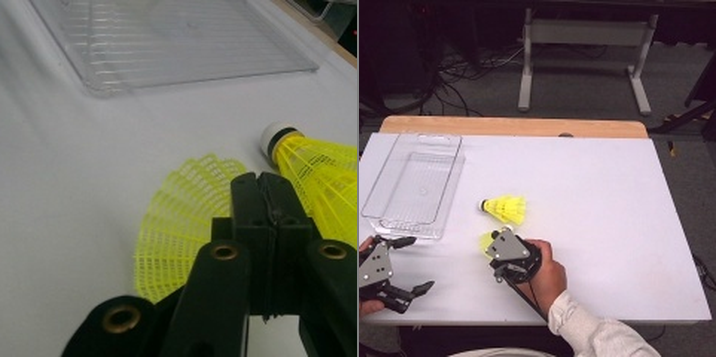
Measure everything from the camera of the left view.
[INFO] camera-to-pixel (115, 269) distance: 144 mm
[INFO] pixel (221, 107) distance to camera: 242 mm
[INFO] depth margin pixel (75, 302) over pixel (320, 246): 64 mm
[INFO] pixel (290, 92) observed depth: 286 mm
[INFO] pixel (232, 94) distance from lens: 258 mm
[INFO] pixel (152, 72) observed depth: 245 mm
